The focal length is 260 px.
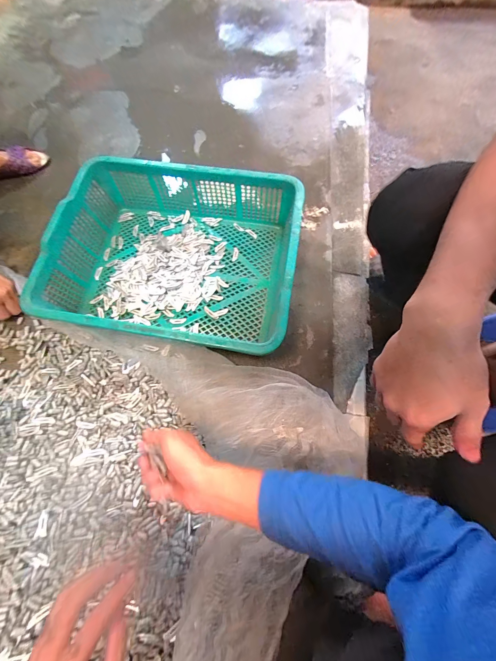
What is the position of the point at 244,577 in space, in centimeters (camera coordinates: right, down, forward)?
(-0.5, 33.2, 35.3)

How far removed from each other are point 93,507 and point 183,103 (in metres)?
1.055

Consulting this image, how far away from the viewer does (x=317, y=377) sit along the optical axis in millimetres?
535

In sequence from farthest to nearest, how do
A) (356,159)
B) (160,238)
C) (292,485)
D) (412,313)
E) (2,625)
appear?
(356,159) > (160,238) > (2,625) > (292,485) > (412,313)

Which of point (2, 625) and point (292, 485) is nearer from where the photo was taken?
point (292, 485)

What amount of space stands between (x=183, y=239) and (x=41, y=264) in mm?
283

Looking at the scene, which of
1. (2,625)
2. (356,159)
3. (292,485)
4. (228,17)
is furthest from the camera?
(228,17)

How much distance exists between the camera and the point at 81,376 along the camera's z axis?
516 mm

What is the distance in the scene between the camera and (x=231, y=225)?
64.0 cm

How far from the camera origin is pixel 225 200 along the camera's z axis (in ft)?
1.971

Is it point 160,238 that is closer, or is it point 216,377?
point 216,377

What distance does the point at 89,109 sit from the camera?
770 millimetres

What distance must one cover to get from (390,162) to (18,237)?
1.105m

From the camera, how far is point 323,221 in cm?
63.8

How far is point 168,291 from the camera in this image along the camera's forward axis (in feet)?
1.888

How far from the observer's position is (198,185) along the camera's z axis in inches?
22.66

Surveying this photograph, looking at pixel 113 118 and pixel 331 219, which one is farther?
pixel 113 118

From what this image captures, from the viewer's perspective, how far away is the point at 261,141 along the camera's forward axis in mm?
726

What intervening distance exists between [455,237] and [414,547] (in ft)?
0.816

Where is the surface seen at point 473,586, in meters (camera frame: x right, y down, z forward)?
(0.135, 0.154, 0.157)

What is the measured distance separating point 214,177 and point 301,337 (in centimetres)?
38.4

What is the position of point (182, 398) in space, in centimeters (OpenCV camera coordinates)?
(-11.6, 12.0, 46.7)

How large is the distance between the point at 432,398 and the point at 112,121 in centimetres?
100.5
